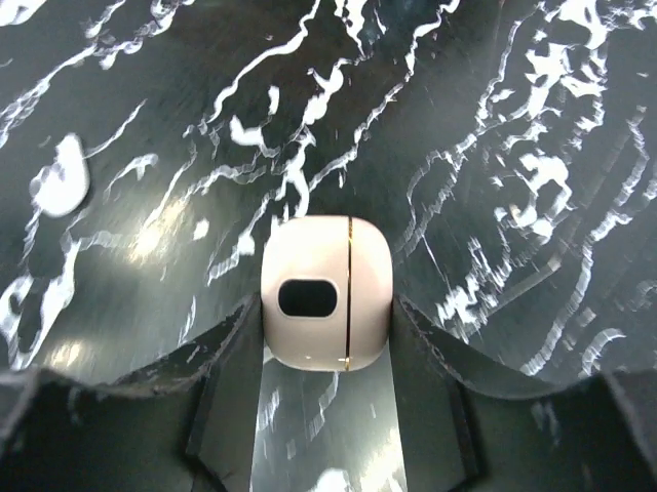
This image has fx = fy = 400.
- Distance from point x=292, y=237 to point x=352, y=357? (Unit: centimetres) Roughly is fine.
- 4 centimetres
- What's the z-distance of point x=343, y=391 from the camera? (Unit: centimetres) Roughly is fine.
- 19 centimetres
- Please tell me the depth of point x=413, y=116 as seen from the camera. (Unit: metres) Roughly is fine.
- 0.19 metres
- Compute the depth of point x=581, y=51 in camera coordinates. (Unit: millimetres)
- 203 millimetres
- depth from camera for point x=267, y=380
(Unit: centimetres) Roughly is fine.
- 19 centimetres
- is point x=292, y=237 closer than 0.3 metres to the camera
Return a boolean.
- true
